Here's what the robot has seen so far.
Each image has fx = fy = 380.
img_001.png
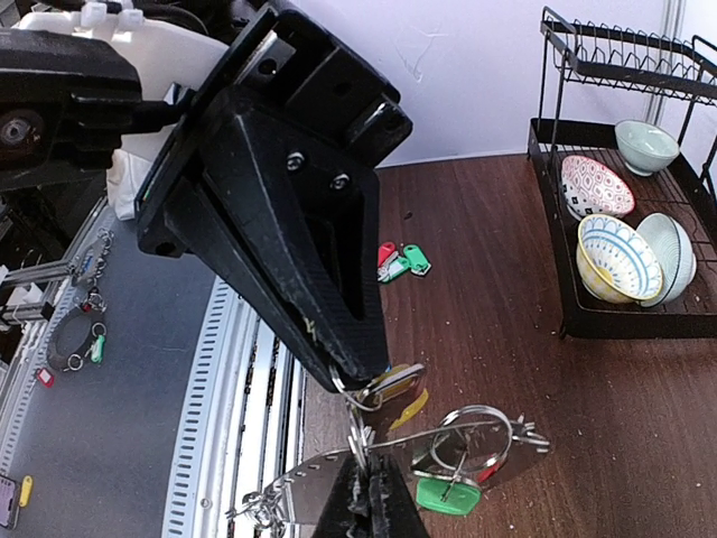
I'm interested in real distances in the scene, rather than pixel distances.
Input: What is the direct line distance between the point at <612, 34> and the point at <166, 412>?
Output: 0.818 m.
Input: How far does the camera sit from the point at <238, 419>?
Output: 0.385 m.
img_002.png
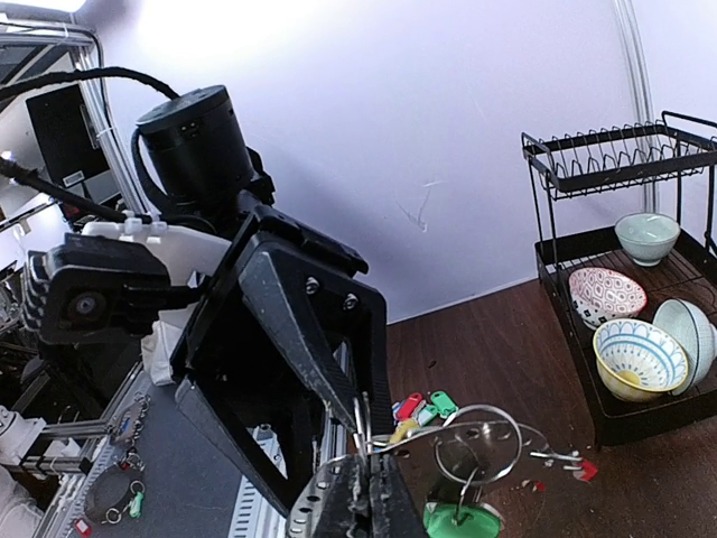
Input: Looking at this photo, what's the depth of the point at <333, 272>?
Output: 0.159 m.
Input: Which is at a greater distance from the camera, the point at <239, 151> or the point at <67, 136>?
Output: The point at <67, 136>.
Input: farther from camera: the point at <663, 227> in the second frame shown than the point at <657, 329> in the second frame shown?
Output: Yes.
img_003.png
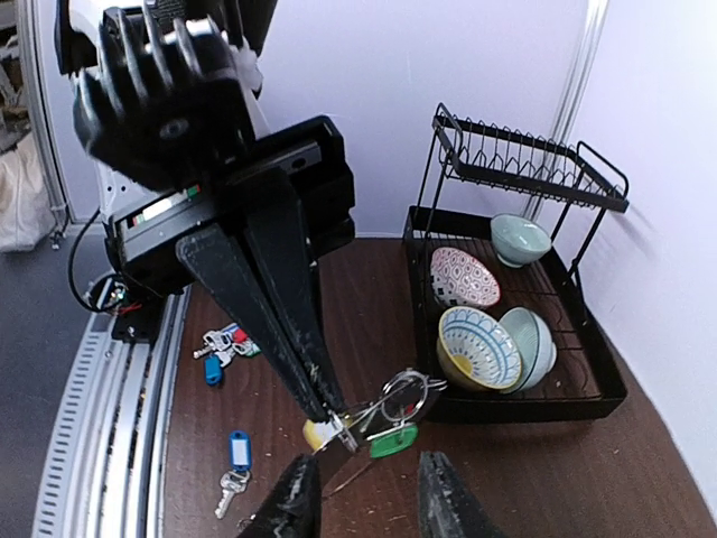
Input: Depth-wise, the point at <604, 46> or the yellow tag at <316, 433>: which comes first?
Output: The yellow tag at <316, 433>.
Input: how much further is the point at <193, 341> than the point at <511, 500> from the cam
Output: 0.119 m.
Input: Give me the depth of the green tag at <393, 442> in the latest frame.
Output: 0.142 m.
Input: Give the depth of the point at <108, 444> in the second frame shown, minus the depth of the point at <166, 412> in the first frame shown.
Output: 0.187 m.
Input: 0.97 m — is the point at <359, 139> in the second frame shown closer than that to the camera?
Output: Yes.
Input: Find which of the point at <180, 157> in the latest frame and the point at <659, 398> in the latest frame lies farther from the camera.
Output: The point at <659, 398> in the latest frame.
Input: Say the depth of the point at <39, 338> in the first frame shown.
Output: 0.513 m.
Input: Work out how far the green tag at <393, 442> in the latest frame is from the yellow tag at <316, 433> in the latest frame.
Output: 0.034 m.
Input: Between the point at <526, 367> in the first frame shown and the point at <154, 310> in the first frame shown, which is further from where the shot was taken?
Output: The point at <154, 310> in the first frame shown.
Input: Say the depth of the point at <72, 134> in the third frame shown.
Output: 0.521 m.
